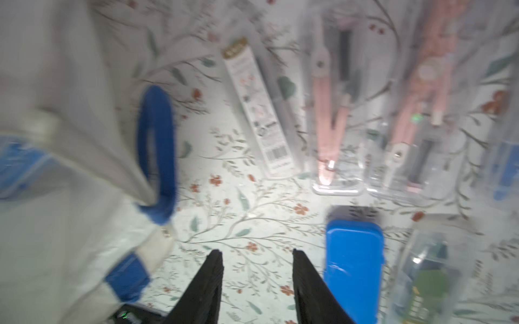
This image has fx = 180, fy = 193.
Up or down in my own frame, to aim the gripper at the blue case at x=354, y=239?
Down.
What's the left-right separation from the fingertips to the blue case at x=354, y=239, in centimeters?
Right by 9.1 cm.
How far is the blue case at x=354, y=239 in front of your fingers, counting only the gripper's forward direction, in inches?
2.4 in.
